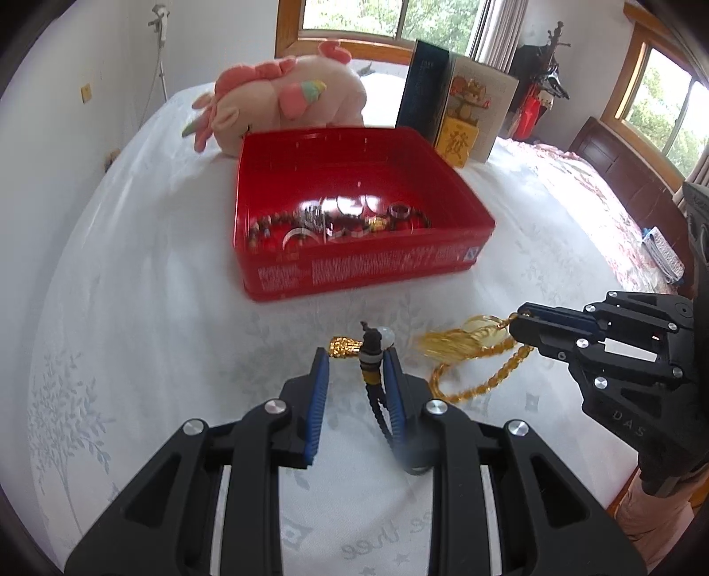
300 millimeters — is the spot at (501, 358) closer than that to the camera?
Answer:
yes
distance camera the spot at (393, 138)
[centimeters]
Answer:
about 36.7 centimeters
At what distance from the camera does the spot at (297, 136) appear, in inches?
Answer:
about 12.9 inches
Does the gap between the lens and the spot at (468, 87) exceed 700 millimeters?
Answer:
no
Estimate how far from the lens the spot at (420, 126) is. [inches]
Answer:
about 14.6 inches
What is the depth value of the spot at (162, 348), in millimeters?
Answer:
about 201 millimeters
